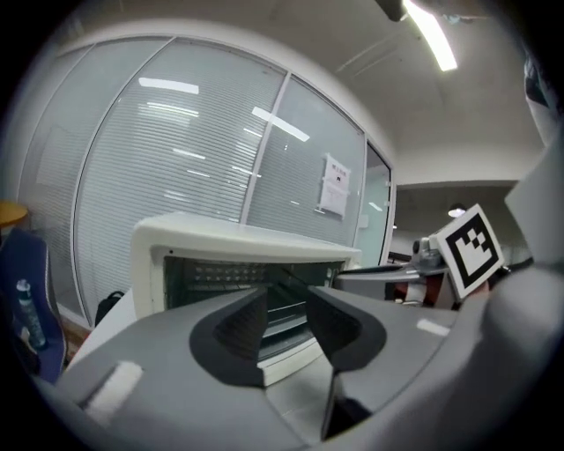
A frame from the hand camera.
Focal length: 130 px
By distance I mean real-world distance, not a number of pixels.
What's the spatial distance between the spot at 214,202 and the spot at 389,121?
3030 millimetres.
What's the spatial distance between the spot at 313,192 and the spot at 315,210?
131 millimetres.
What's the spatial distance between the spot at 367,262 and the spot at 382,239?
437 millimetres.
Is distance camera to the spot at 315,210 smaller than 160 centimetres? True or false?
True.
